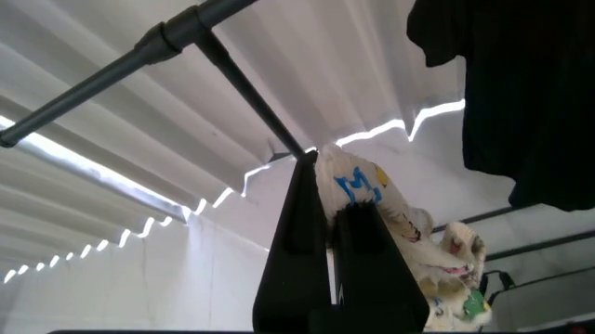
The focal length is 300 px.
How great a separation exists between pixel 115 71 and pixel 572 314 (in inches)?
40.38

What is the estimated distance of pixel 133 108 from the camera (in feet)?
3.718

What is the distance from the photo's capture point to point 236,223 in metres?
1.573

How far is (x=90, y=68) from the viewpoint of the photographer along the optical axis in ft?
3.147

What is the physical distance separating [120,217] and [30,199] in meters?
0.405

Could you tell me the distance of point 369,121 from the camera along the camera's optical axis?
1.366 metres

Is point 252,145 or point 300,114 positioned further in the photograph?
point 252,145

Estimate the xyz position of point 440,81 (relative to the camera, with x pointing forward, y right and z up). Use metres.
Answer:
(1.218, 0.585, 0.358)

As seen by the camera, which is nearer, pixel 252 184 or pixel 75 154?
pixel 75 154

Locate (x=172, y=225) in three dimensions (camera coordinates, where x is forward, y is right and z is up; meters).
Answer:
(1.749, -0.719, -0.332)

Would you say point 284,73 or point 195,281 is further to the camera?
point 195,281

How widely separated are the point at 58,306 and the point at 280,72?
203.9 cm

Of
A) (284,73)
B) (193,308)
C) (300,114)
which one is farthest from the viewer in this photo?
(193,308)

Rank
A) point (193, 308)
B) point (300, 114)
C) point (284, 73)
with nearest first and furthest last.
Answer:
point (284, 73) → point (300, 114) → point (193, 308)

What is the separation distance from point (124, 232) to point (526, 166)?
1987mm

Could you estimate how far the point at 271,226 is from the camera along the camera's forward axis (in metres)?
1.470

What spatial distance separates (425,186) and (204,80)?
37.90 inches

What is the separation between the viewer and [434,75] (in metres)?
1.194

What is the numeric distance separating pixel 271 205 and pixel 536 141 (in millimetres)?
1150

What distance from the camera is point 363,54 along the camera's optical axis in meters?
1.045

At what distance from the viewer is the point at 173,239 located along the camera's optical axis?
1701 millimetres

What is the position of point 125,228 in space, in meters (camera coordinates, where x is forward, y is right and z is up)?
(1.795, -1.026, -0.358)

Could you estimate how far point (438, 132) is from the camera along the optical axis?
1315mm
